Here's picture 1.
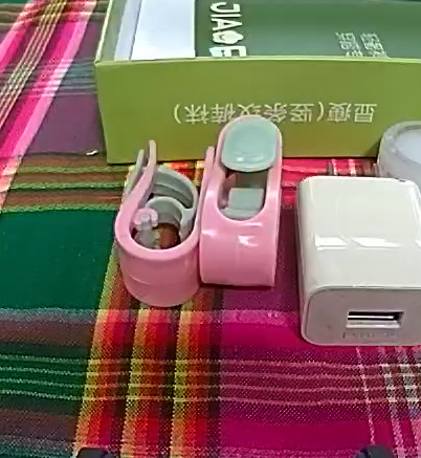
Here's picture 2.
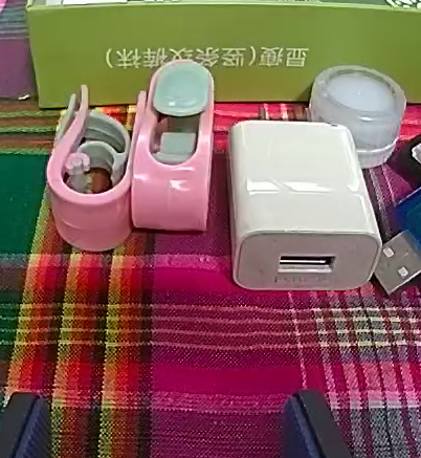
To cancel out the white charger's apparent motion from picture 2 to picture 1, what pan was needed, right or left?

right

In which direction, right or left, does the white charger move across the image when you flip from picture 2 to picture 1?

right

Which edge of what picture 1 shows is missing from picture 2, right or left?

left

